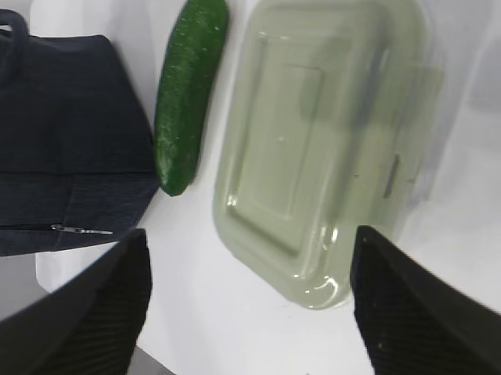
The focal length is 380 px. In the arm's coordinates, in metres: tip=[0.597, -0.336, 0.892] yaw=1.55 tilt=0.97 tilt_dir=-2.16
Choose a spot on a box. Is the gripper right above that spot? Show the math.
Box: pixel (322, 141)
Where the gripper would land: (417, 227)
Error right in the image ≈ -0.012 m
Error up in the image ≈ 0.041 m
Image right, in the arm's axes = (cos(yaw), sin(yaw)) = (cos(1.55), sin(1.55)) = (0.021, 1.000)
Image up, in the arm's axes = (-sin(yaw), cos(yaw)) = (-1.000, 0.021)
Move = error right × image right + error up × image up = -0.012 × (0.021, 1.000) + 0.041 × (-1.000, 0.021) = (-0.041, -0.011) m
Target = tip + move = (0.597, -0.336) + (-0.041, -0.011) = (0.556, -0.347) m
Length of the move = √((-0.041)² + (-0.011)²) = 0.042 m
Lined up (within 0.02 m)? 0.042 ≥ 0.02, so no
